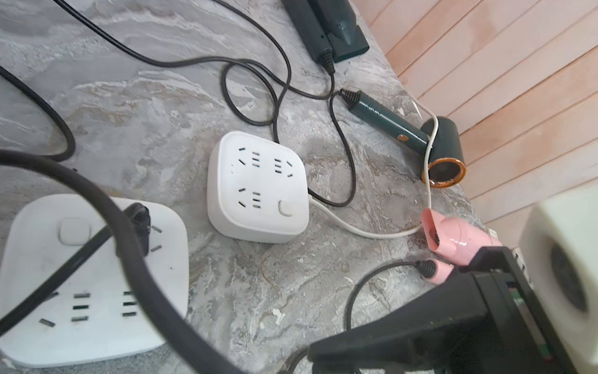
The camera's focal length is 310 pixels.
* **the point at (418,353) camera range:** 5.0 inches
* **the point at (496,183) vs the point at (140,353) farther:** the point at (496,183)
* **the point at (271,259) depth from viewpoint:** 12.4 inches
* **the point at (447,190) / the point at (496,183) distance:** 6.3 inches
* **camera-nearest of the point at (338,341) and the point at (440,125):** the point at (338,341)
